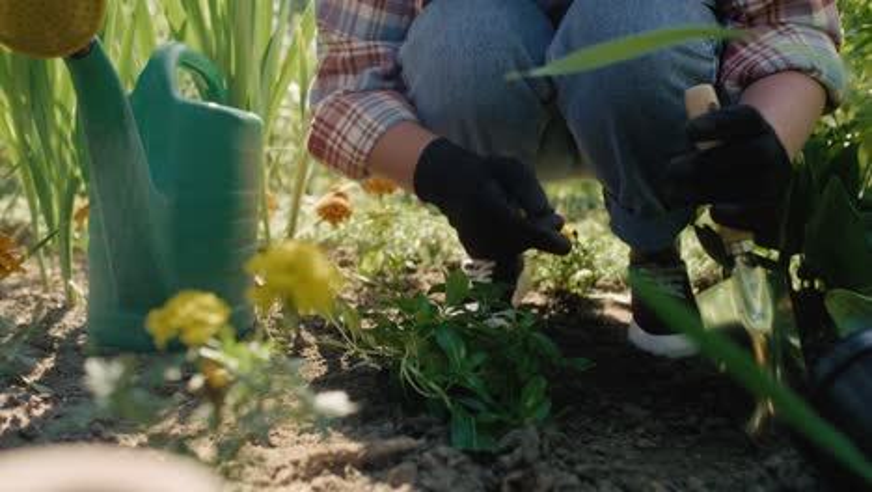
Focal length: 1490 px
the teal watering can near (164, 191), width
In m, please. ~0.18 m
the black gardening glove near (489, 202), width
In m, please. ~0.10 m
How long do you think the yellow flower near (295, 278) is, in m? ~0.07 m
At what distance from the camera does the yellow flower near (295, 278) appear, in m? ~1.14 m
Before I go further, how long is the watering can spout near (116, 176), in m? ~0.28 m
